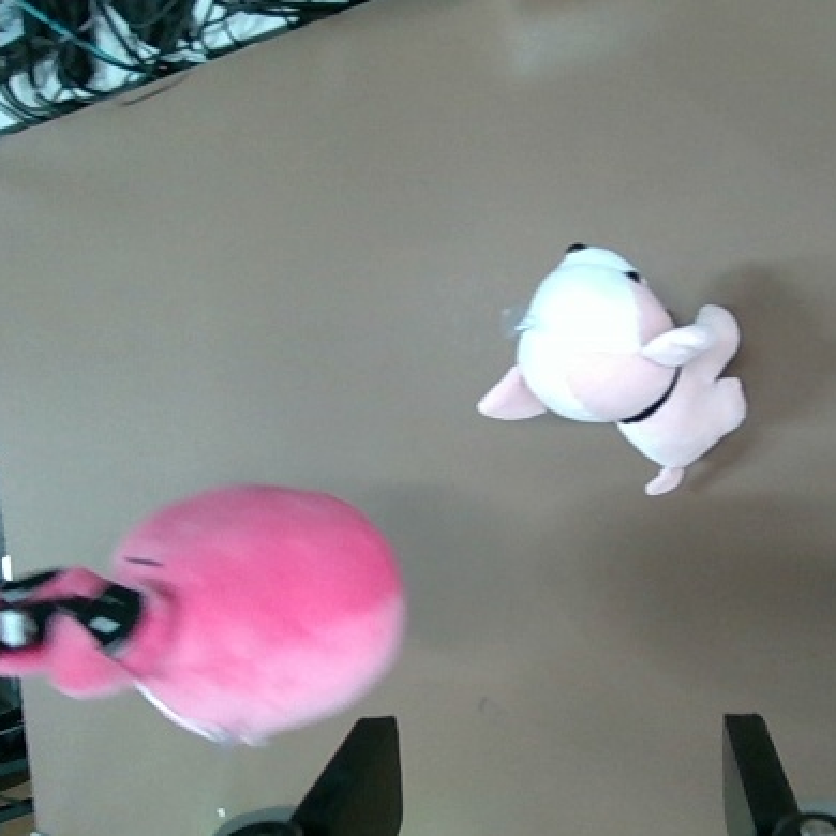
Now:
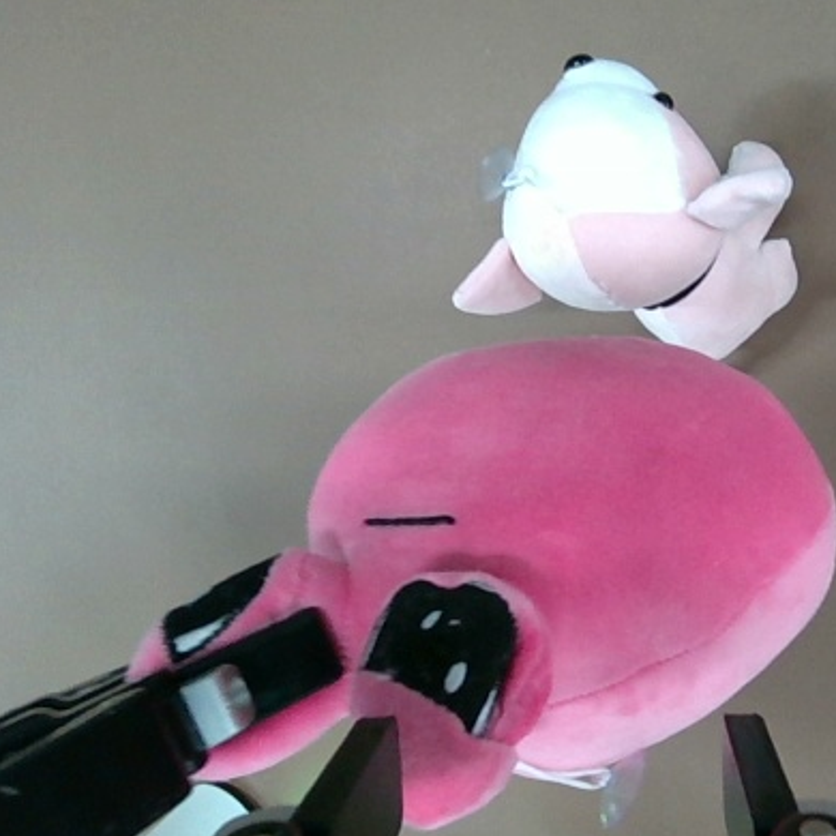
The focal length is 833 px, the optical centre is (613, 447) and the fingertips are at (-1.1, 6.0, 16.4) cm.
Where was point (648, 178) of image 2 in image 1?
[616, 329]
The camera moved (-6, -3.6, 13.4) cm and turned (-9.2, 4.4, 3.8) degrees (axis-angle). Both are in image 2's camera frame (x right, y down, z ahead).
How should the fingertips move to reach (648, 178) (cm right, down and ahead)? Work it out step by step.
Match in image 1: (616, 329)
Lens distortion: small
With the camera's turn undone = (616, 329) rotated by (9.2, -4.4, -3.8) degrees = (538, 190)
Shift in x = 538 - 648 = -110 px
Pixels from centre = 538 - 613 = -75 px
Depth = (focal length * move right - pixels from centre * move ahead) / shift = (833 * (-6) - (-75) * 13.4) / (-110) = (-4998 - (-1005)) / (-110) = -3993 / (-110) = 36.3 cm
Right of the camera = (x - centre x) * depth / focal length = (648 - 613) * 36.3 / 833 = 1.5 cm
Down from the camera = (y - centre y) * depth / focal length = (178 - 447) * 36.3 / 833 = -11.7 cm
Offset = (right, down, depth) - fingertips = (1.5, -11.7, 36.3) - (-1.1, 6.0, 16.4) = (2.6, -17.7, 19.9) cm
Between the fingers? no
